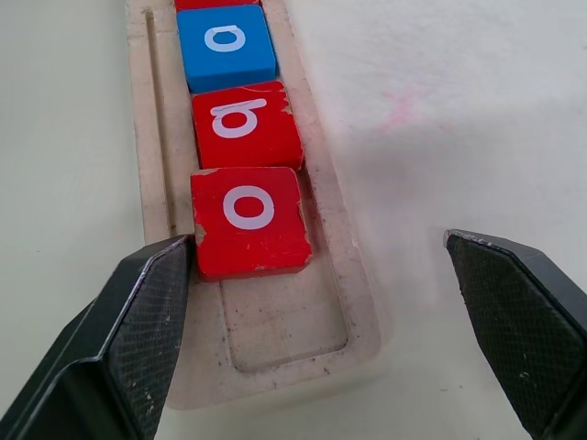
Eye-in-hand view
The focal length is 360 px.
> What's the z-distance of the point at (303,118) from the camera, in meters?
0.120m
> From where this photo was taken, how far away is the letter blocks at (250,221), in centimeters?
9.6cm
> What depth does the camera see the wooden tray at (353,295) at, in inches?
3.9in
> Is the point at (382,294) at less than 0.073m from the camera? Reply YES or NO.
NO
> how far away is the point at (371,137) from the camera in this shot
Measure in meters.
0.122m
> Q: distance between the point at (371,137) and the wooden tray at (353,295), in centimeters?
5.5cm
